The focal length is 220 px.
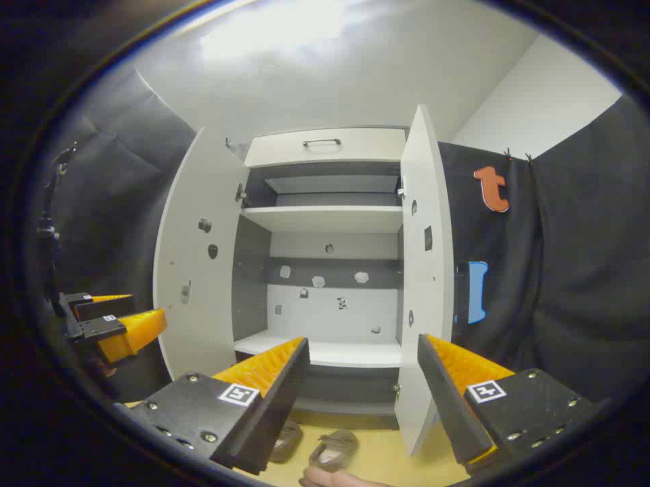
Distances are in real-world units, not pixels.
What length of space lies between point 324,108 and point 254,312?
2.08 meters

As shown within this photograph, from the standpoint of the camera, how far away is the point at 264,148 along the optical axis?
631mm

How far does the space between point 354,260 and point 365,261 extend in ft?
0.13

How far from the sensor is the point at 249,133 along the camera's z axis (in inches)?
81.10

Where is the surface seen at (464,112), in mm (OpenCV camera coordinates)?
(1296, -1522, 1447)

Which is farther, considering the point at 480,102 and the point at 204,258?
the point at 480,102

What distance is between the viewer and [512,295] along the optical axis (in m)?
0.68

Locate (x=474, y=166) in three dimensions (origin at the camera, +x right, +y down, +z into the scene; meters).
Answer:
(0.718, -0.451, 0.821)

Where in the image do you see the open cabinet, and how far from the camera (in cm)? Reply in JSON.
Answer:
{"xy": [323, 219], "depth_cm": 66.1}

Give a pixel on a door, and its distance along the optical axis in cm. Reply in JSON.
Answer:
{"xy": [426, 270], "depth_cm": 30.8}

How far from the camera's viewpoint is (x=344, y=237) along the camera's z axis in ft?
2.65

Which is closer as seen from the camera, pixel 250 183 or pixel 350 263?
pixel 250 183

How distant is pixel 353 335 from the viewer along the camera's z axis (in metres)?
0.72

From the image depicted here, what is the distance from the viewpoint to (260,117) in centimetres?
183.0

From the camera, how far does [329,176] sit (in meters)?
0.69

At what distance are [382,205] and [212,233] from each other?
594 mm

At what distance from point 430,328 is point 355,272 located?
51.6 cm

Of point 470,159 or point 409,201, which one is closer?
point 409,201

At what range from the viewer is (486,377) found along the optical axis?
2.55 inches
